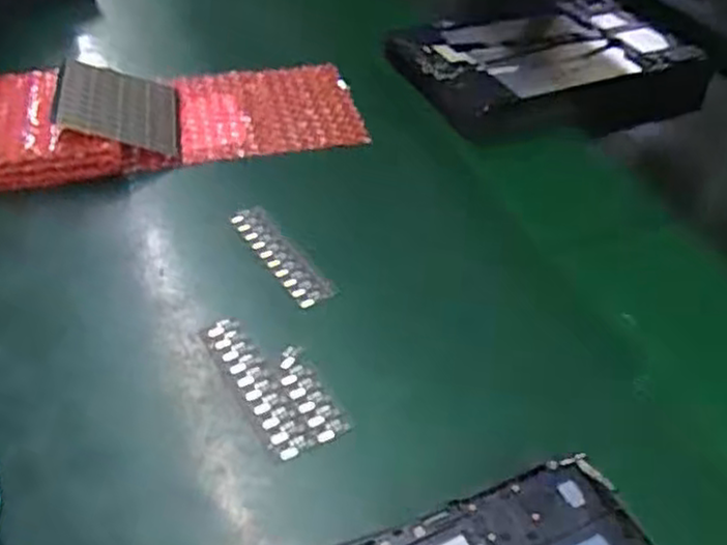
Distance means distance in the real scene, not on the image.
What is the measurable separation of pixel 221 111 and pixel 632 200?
30.5 cm

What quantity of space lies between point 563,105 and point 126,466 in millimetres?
416

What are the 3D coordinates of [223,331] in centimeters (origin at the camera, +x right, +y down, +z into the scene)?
(-7.7, 3.2, 42.1)

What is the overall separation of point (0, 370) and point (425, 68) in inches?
15.13

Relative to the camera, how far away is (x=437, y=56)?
617 millimetres

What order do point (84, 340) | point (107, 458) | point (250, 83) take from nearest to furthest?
point (107, 458) → point (84, 340) → point (250, 83)

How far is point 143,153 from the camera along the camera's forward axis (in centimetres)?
53.1

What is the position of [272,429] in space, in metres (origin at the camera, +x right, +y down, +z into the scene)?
(-0.044, 0.076, 0.375)

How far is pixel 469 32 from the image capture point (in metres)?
0.66

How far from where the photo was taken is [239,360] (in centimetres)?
40.8

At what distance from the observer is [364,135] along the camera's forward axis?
558 mm

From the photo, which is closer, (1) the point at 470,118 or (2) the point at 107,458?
(2) the point at 107,458

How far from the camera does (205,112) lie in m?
0.59

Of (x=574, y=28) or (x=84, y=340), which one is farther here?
(x=574, y=28)

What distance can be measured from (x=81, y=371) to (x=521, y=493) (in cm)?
22.4

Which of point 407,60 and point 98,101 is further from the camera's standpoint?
point 407,60

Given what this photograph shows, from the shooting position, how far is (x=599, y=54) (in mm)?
648

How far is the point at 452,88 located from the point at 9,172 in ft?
1.05

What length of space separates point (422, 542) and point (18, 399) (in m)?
0.21

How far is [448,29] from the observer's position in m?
0.66

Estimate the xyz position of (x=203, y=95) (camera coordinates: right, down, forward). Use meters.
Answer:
(-0.125, -0.138, 0.602)

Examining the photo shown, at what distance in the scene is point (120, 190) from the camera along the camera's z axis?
550mm

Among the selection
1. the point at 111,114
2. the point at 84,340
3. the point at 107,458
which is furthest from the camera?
the point at 111,114
